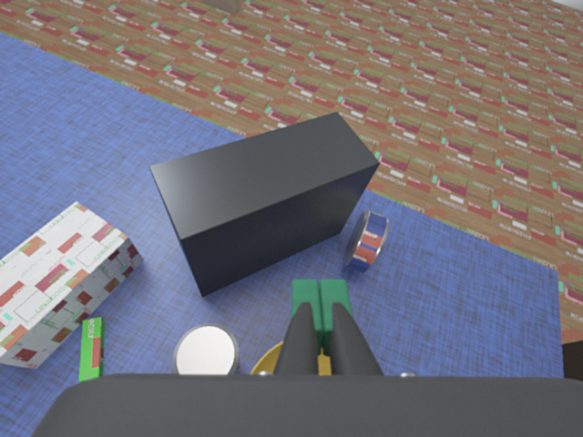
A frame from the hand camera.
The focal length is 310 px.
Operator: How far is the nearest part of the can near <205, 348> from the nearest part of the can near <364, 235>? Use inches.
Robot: 7.0 inches.
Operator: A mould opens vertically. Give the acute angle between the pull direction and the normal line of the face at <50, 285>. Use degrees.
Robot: 0°.
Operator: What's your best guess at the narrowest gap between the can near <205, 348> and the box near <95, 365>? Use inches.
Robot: 3.9 inches.
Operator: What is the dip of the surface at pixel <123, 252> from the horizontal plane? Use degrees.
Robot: 90°.
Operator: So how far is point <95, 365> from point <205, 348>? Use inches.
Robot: 7.0 inches.
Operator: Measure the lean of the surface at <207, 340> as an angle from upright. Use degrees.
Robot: 90°.
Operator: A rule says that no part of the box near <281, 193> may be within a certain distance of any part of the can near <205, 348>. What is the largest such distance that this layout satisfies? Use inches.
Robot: 2.5 inches.
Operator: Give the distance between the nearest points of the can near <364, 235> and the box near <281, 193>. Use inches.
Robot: 0.6 inches.
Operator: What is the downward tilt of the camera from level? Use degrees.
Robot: 58°.
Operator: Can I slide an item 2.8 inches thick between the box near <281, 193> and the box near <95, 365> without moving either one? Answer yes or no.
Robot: Yes.
